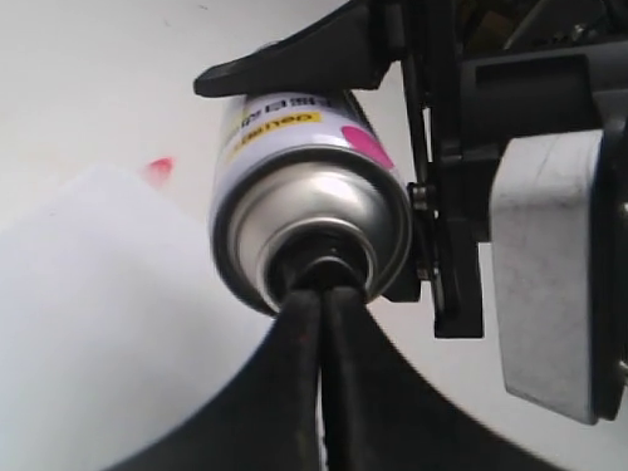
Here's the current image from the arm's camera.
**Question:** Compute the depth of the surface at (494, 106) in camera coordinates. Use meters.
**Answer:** 0.196 m.

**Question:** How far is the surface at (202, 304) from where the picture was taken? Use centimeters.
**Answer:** 34.2 cm.

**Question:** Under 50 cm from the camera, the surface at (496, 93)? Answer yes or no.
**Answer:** Yes.

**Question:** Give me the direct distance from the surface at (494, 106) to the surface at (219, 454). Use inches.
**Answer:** 6.3 in.

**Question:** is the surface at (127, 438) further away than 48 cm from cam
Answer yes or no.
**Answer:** No.

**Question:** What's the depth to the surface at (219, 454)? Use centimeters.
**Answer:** 6.4 cm.

